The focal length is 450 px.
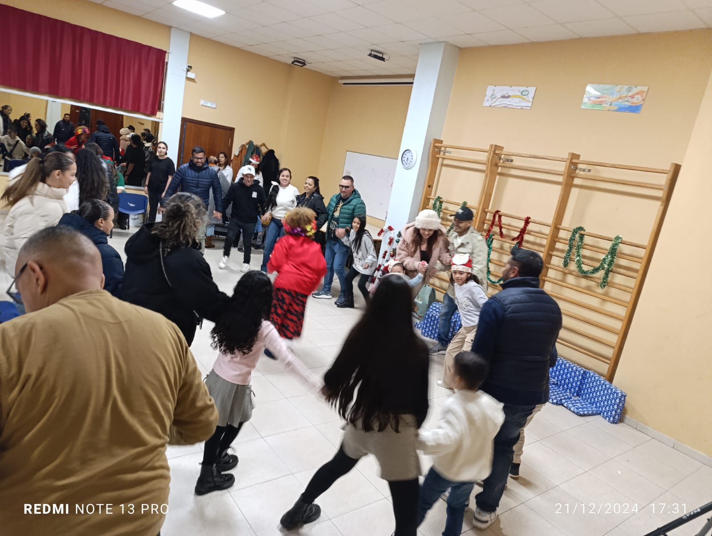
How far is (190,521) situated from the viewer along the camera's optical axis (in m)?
2.07

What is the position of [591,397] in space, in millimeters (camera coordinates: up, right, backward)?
(-1213, 2211, -4227)

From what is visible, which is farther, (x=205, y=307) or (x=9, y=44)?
(x=9, y=44)

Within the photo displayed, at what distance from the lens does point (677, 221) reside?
12.6 ft

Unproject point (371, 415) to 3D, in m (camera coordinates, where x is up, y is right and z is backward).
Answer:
(-0.55, 0.06, -1.67)

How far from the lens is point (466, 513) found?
249cm

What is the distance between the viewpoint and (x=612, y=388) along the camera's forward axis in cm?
409

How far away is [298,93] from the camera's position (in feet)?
30.5

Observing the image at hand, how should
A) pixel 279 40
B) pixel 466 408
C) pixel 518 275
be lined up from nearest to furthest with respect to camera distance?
pixel 466 408, pixel 518 275, pixel 279 40

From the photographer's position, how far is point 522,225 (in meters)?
5.27

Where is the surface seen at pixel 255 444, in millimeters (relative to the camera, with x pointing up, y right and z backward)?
(-1067, -610, -2725)

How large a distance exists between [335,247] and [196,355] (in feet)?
8.69

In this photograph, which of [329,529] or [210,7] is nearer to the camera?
[329,529]

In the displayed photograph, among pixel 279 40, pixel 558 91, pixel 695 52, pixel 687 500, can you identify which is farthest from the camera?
pixel 279 40

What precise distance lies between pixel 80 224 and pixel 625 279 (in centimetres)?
452

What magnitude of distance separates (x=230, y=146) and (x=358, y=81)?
9.38 feet

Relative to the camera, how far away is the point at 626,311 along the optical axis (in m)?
4.17

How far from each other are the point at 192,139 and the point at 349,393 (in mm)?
7796

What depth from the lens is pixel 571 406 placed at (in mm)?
4105

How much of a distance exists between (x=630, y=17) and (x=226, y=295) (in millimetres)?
4278

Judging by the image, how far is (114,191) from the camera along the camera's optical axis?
17.1 feet

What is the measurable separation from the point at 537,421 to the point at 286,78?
807 cm

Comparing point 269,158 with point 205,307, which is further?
point 269,158
